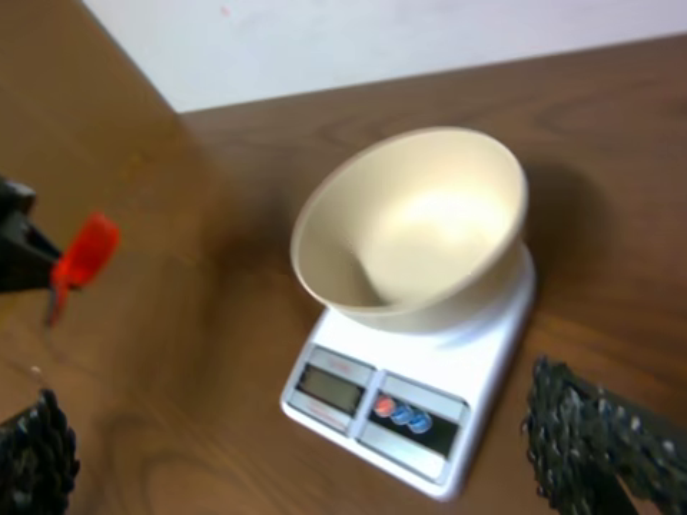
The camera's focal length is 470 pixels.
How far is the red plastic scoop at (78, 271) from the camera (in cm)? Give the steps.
Actual size: about 2.7 cm
Edge pixels: (60, 259), (89, 279)
Size in pixels = sqrt((89 - 60)^2 + (279 - 259)^2) = 35 px
Distance = focal length * actual size / size in pixels = 470 * 2.7 / 35 = 36.3 cm
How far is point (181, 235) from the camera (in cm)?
69.1
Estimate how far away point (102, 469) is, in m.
0.475
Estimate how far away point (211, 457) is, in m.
0.411
